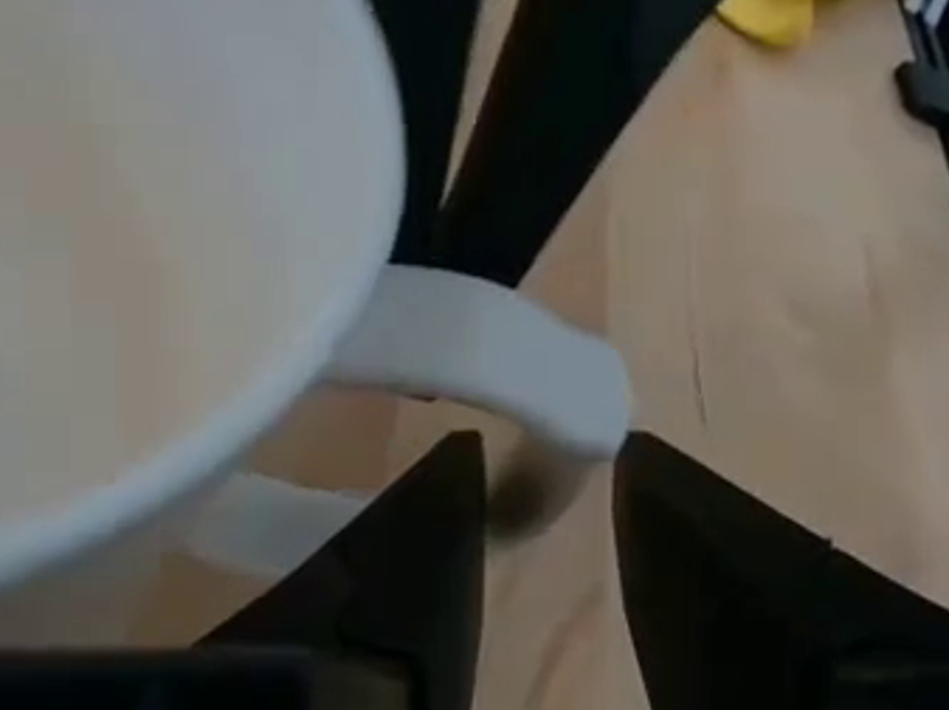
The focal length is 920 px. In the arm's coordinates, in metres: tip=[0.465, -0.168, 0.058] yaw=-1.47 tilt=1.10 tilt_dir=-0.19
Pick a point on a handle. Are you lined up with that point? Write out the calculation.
Handle: pixel (567, 418)
Spot straight below the gripper: (372, 637)
Offset right in the image ≈ -0.015 m (as if seen from straight overhead; perspective puts the point's pixel right of the landing spot)
Offset up in the image ≈ -0.007 m (as if seen from straight overhead; perspective puts the point's pixel above the landing spot)
Image right, in the arm's axes = (cos(yaw), sin(yaw)) = (cos(-1.47), sin(-1.47)) = (0.101, -0.995)
Image up, in the arm's axes = (-sin(yaw), cos(yaw)) = (0.995, 0.101)
Move = offset right * image right + offset up * image up = -0.015 * (0.101, -0.995) + (-0.007) * (0.995, 0.101) = (-0.008, 0.014) m
Goal = tip + move = (0.465, -0.168) + (-0.008, 0.014) = (0.457, -0.154) m
Distance to move = sqrt((-0.008)^2 + 0.014^2) = 0.016 m
Lined up (within 0.02 m)? 0.016 < 0.02, so yes
